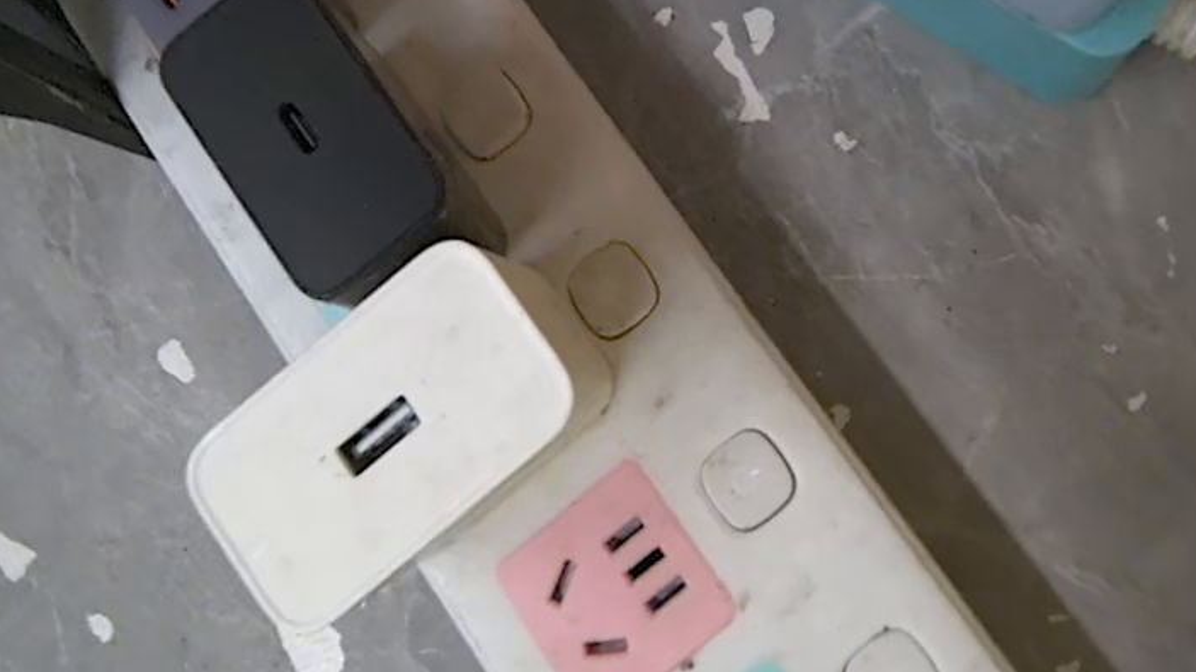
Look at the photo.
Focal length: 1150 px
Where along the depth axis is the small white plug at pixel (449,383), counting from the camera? 0.164 m
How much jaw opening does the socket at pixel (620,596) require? 0.033 m
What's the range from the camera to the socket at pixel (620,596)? 0.211 m
